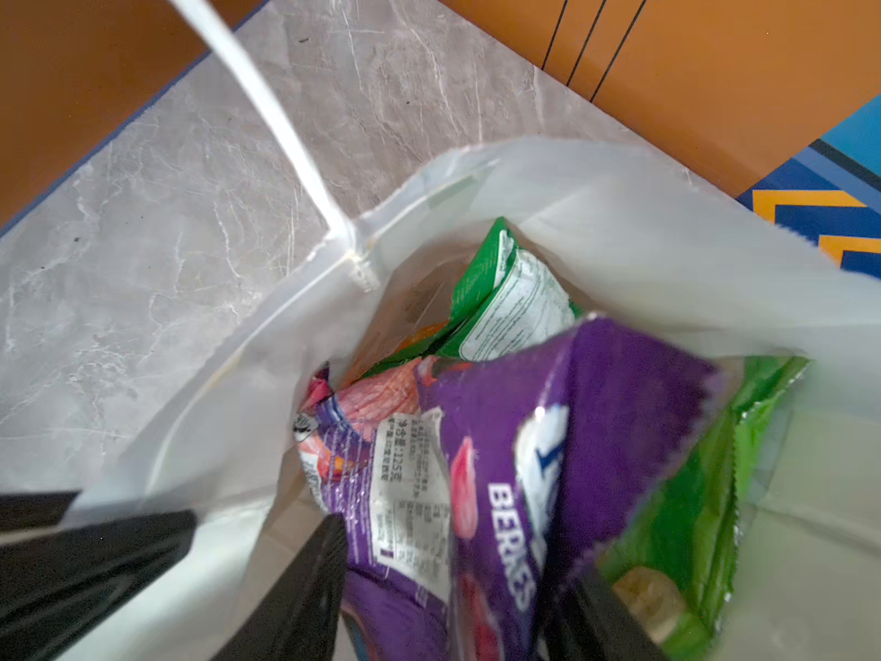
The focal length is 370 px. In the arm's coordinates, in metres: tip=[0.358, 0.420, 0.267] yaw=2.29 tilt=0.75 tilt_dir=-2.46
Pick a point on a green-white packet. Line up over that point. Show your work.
Green-white packet: pixel (513, 309)
Going straight down, the gripper lands at: (435, 532)
Offset right in the image: about 0.034 m
Offset up in the image: about 0.070 m
Image right, in the arm's axes = (cos(yaw), sin(yaw)) = (cos(2.29), sin(2.29)) = (-0.659, 0.752)
Image up, in the arm's axes = (-sin(yaw), cos(yaw)) = (-0.752, -0.659)
Move = offset right * image right + offset up * image up = 0.034 * (-0.659, 0.752) + 0.070 * (-0.752, -0.659) = (-0.075, -0.021) m
New position = tip + move = (0.358, 0.420) + (-0.075, -0.021) = (0.283, 0.399) m
Length of the move = sqrt((-0.075)^2 + (-0.021)^2) = 0.078 m
Already lined up (within 0.02 m)? 0.078 >= 0.02, so no
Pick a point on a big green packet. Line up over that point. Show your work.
Big green packet: pixel (690, 515)
Going straight down, the gripper lands at: (435, 532)
Offset right in the image: about 0.109 m
Offset up in the image: about -0.009 m, after correcting for the viewing angle (in raw pixels, the point is above the landing spot)
Image right, in the arm's axes = (cos(yaw), sin(yaw)) = (cos(2.29), sin(2.29)) = (-0.659, 0.752)
Image up, in the arm's axes = (-sin(yaw), cos(yaw)) = (-0.752, -0.659)
Move = offset right * image right + offset up * image up = 0.109 * (-0.659, 0.752) + (-0.009) * (-0.752, -0.659) = (-0.065, 0.088) m
New position = tip + move = (0.358, 0.420) + (-0.065, 0.088) = (0.293, 0.508) m
Length of the move = sqrt((-0.065)^2 + 0.088^2) = 0.109 m
Already lined up (within 0.02 m)? 0.109 >= 0.02, so no
